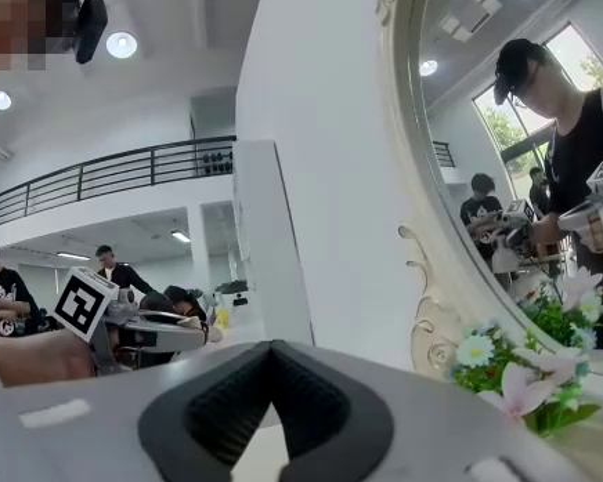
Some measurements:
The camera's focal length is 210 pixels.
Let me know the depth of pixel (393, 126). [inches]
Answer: Somewhere near 12.7 inches.
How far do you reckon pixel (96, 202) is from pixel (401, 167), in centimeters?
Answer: Looks like 438.4 centimeters.
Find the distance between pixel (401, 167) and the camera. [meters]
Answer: It's 0.330 meters away.
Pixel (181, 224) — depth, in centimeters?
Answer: Looks like 391.5 centimeters.
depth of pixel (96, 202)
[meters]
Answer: Pixel (96, 202) sits about 2.580 meters away.
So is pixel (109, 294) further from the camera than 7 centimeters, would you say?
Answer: yes
